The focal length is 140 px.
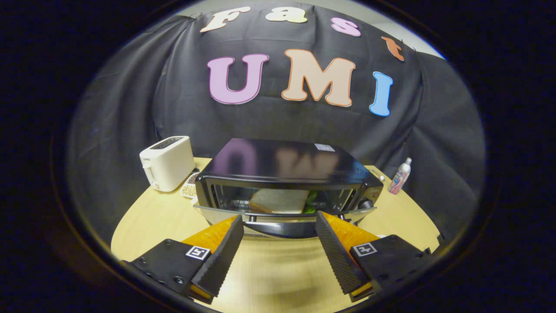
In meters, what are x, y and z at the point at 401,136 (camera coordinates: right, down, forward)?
(0.809, -0.197, 0.686)

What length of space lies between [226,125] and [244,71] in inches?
12.48

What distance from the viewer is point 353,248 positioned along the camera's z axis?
0.07 metres

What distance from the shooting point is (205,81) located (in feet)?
1.69

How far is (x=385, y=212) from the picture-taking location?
0.39 m

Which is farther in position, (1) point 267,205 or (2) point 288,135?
(2) point 288,135

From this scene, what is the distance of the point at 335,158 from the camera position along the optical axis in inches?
11.81

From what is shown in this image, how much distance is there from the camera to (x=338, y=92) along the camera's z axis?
0.57m

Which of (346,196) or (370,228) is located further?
(370,228)

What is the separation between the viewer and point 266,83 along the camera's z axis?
0.55 meters

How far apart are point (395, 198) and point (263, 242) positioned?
1.968 feet

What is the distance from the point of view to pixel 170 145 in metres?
0.37

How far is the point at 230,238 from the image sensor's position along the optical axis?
3.78 inches

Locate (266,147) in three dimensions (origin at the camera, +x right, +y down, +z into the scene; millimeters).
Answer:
(-33, -38, 323)

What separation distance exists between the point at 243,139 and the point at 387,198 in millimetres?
628

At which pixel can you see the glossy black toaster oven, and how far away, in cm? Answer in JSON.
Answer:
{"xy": [286, 174], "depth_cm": 21.9}

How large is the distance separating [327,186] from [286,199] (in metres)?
0.10

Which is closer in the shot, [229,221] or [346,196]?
[229,221]
